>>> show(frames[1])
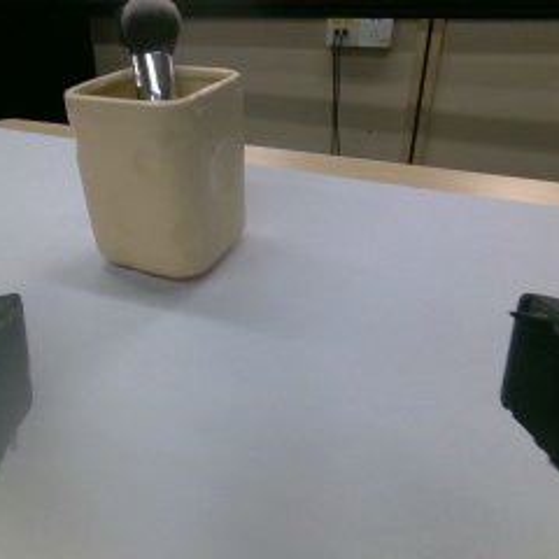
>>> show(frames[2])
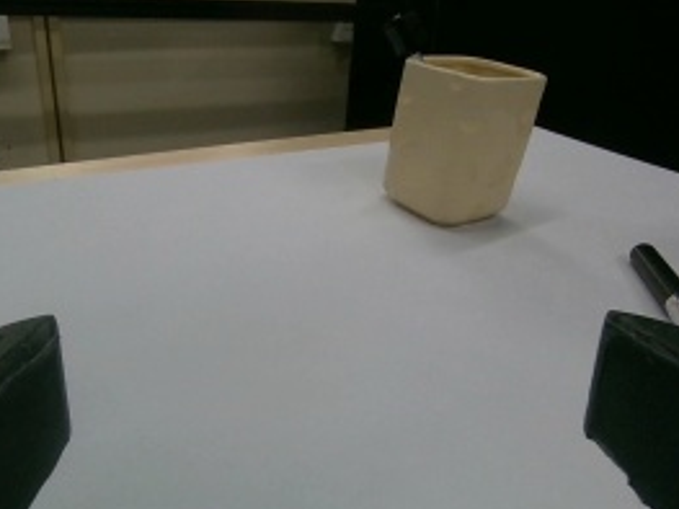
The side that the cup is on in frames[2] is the right.
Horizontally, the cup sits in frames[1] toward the left.
